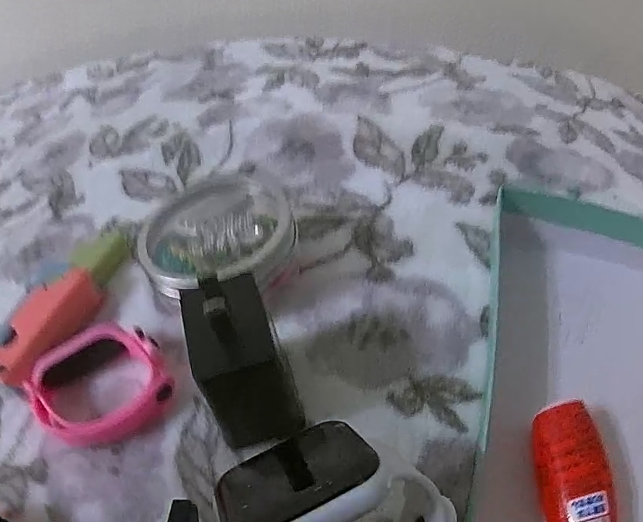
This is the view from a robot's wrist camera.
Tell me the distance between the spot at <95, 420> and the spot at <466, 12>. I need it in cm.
about 41.1cm
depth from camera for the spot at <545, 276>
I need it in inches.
about 8.0in
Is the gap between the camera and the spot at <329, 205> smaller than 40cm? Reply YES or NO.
YES
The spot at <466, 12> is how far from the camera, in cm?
about 36.5cm
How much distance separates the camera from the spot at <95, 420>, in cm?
about 17.7cm
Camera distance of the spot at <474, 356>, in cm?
about 18.4cm
